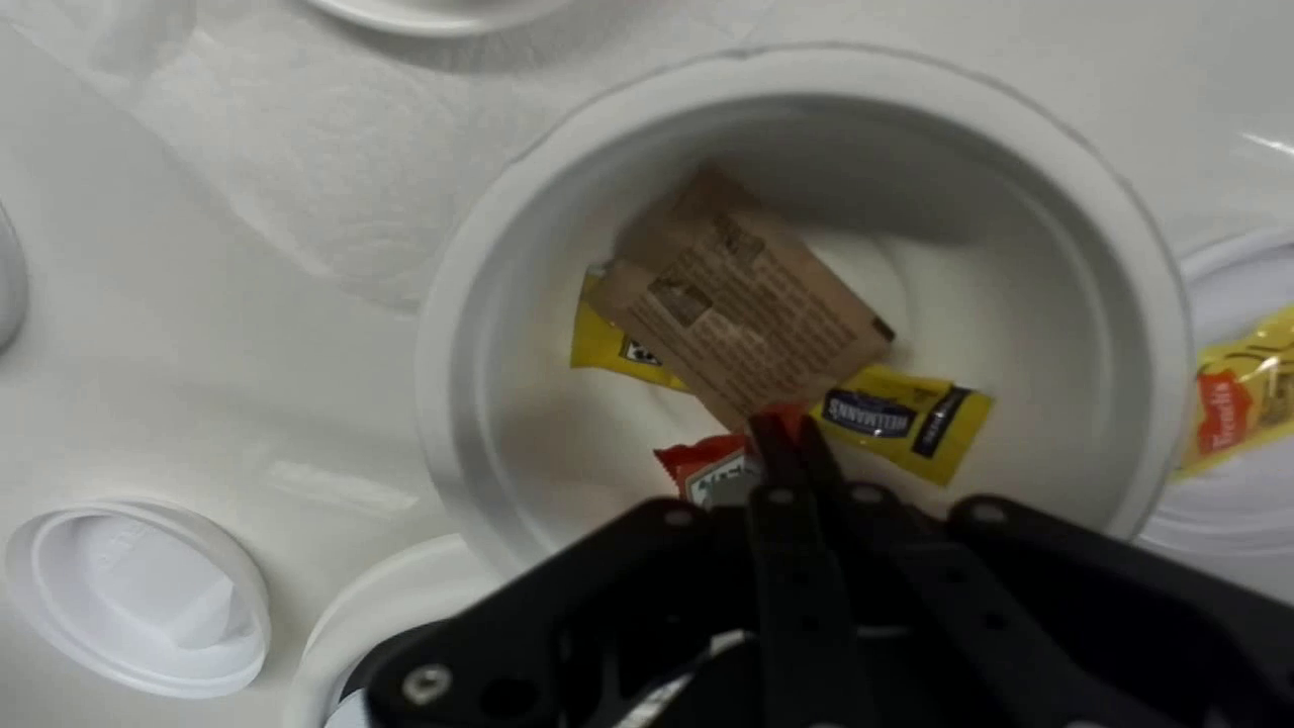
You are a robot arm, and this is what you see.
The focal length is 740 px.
**If you measured the yellow packet at pixel (910, 418) with a tape, what would you get along its longest side?**
About 37 mm.

**Am I right that the yellow packet at pixel (910, 418) is wider than 10 mm?**
Yep.

